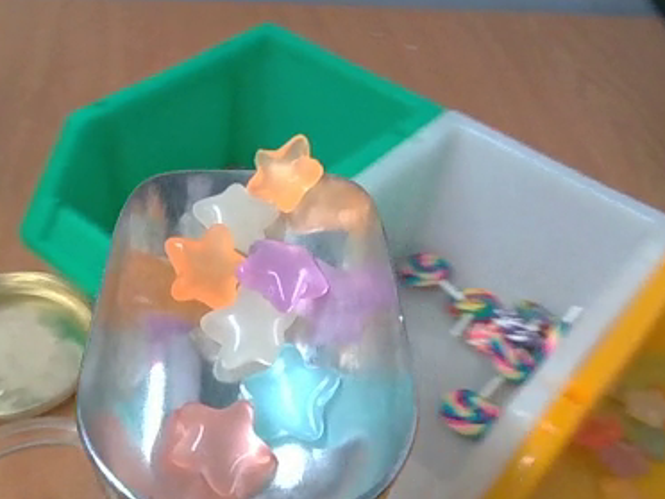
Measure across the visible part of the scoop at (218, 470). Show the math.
True size ≈ 4.5 cm
Edges: (101, 470), (397, 470)
Size in pixels = 397 − 101 = 296 px
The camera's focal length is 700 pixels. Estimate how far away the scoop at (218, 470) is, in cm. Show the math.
Distance = focal length × true size ÷ size in pixels = 700 × 4.5 ÷ 296 = 10.6 cm
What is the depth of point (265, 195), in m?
0.154
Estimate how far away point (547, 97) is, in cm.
51.1
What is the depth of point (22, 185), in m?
0.415
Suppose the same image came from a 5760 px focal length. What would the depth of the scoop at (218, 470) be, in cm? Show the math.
Distance = focal length × true size ÷ size in pixels = 5760 × 4.5 ÷ 296 = 87.6 cm
